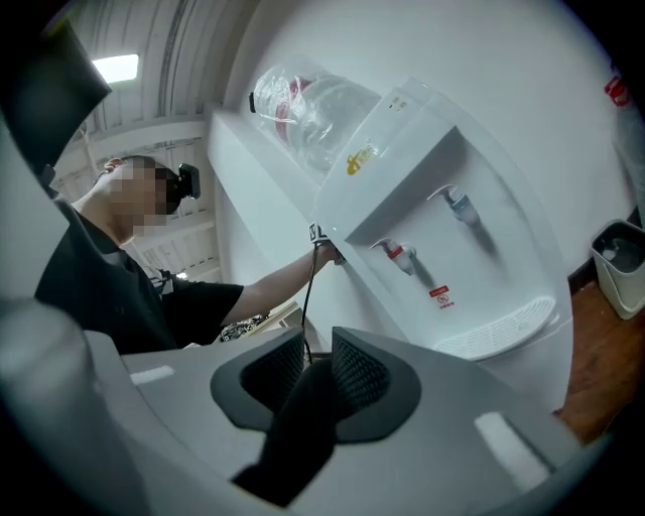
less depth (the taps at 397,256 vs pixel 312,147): taps at 397,256
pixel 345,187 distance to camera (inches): 9.3
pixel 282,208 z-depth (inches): 26.9
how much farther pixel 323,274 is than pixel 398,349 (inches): 23.1
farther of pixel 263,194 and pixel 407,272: pixel 263,194
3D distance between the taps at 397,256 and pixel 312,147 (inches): 11.1
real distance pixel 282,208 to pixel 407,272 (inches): 24.3
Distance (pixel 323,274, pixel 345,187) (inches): 18.2
